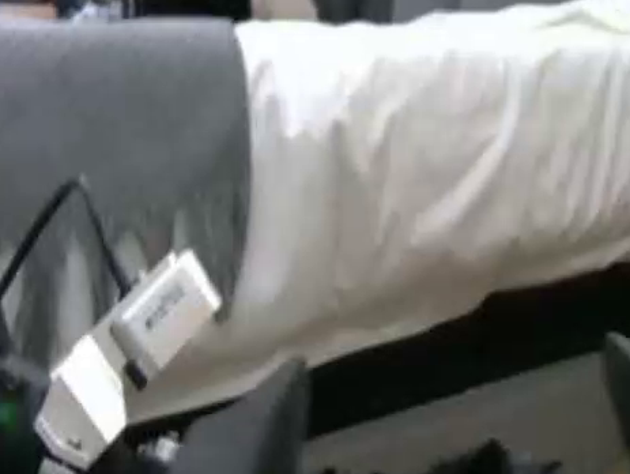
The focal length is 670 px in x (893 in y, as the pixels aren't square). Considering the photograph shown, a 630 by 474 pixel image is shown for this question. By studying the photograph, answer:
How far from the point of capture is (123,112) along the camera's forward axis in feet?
2.135

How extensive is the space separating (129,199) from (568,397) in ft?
2.209

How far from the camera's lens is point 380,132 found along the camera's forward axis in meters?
0.741

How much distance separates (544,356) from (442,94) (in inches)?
14.32

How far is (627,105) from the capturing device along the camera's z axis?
904mm

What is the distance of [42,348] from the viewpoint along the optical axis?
62.0 centimetres

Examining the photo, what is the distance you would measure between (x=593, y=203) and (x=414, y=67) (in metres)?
0.294

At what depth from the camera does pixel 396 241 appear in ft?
2.459

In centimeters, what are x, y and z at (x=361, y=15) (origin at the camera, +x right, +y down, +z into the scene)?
(16.8, -57.6, 240.7)

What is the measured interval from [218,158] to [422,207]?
233 millimetres

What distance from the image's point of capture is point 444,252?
2.534ft

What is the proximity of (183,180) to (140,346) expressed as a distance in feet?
1.258

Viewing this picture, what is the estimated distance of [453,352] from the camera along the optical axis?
2.856ft

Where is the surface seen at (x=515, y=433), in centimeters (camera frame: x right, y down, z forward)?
(28.6, 21.1, 92.1)

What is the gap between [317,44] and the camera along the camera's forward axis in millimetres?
749

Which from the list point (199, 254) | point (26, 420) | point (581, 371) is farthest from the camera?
point (581, 371)

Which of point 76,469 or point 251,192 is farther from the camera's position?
point 251,192

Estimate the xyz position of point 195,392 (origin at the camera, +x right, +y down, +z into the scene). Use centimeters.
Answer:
(-11.7, 11.7, 67.9)

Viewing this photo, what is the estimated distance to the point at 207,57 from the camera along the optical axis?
2.268 ft

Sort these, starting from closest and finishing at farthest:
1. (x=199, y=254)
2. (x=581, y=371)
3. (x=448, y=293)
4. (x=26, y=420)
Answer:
1. (x=26, y=420)
2. (x=199, y=254)
3. (x=448, y=293)
4. (x=581, y=371)

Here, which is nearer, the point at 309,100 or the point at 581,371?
the point at 309,100

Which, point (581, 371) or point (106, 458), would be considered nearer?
point (106, 458)

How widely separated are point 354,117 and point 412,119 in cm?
7.4
